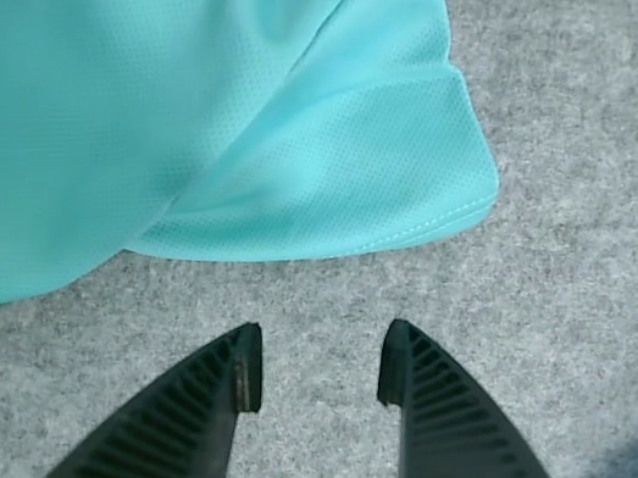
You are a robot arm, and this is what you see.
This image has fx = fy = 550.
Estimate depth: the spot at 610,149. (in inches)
7.3
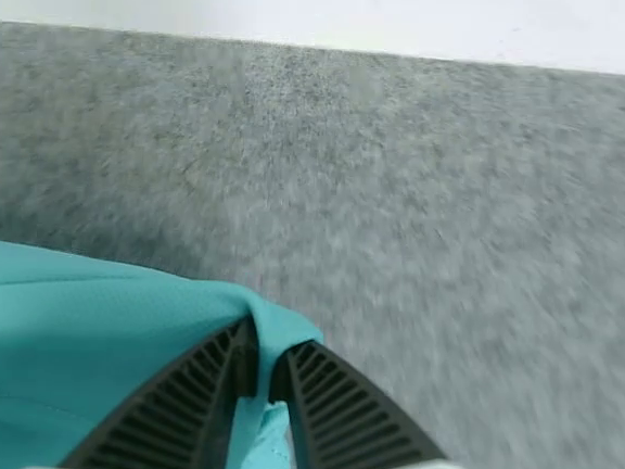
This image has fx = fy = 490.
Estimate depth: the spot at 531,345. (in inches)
9.2
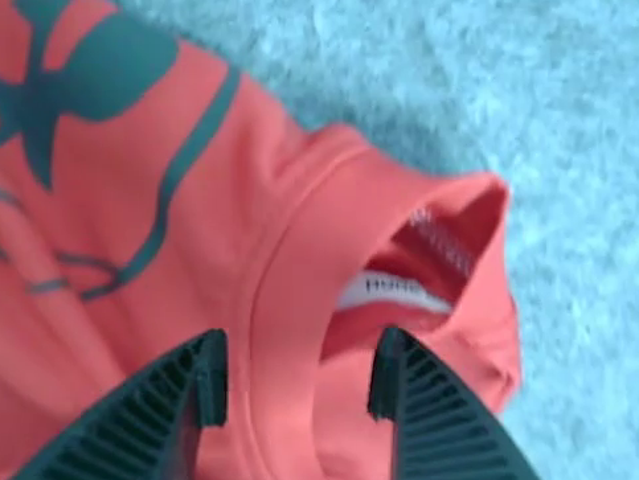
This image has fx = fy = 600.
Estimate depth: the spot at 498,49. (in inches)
6.2
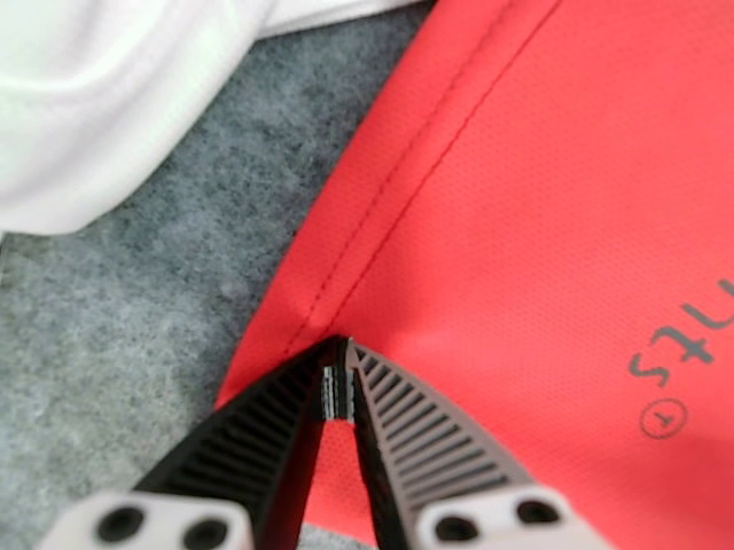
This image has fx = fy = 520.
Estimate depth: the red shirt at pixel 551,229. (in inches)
5.2
